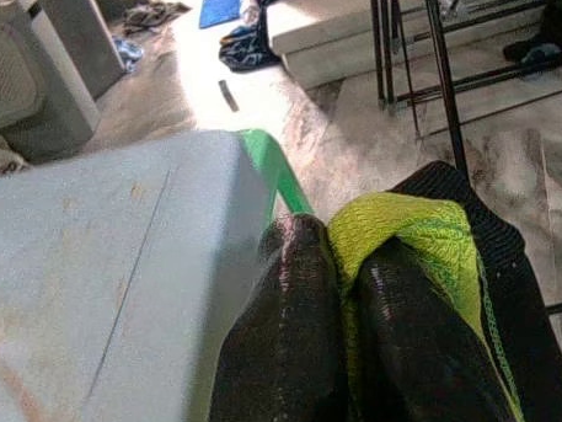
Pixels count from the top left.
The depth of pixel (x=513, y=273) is 10.0cm.
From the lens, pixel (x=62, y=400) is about 15.4cm away.
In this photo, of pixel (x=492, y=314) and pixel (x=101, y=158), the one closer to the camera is pixel (x=492, y=314).
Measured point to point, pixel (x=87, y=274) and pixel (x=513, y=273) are 15.4cm apart.
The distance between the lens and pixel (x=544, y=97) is 114.2cm.
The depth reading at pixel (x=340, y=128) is 130.1cm.
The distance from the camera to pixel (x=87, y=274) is 19.3cm.
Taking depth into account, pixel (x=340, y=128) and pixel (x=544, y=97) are 49.5cm apart.
